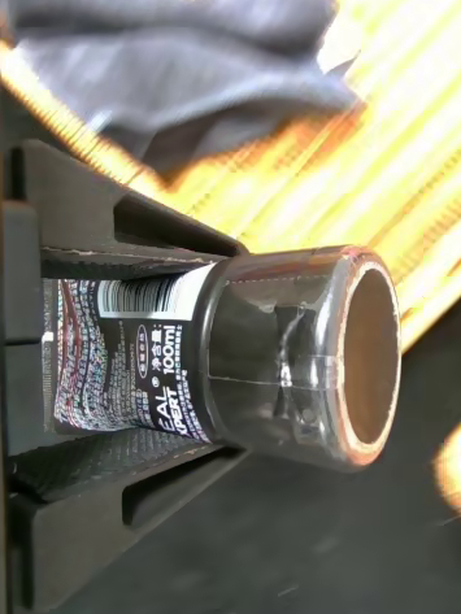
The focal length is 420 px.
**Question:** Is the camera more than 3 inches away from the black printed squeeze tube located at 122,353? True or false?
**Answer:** True.

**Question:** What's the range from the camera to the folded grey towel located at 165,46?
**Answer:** 8.1 inches.

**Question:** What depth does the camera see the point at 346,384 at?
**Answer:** 3.2 inches.

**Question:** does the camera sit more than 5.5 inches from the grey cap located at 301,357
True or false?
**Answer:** False.

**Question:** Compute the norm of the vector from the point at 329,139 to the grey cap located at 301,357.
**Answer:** 8.3 inches.

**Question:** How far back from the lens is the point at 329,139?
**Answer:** 9.7 inches.

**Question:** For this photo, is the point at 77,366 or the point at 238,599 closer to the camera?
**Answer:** The point at 77,366.

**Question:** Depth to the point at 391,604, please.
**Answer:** 9.1 inches.

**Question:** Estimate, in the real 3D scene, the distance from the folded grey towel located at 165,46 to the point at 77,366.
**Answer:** 6.8 inches.

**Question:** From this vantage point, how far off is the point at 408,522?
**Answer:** 9.3 inches.

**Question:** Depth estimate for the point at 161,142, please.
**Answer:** 8.9 inches.

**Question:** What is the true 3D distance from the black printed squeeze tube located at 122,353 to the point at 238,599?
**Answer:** 8.2 inches.

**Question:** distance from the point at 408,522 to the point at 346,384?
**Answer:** 8.1 inches.

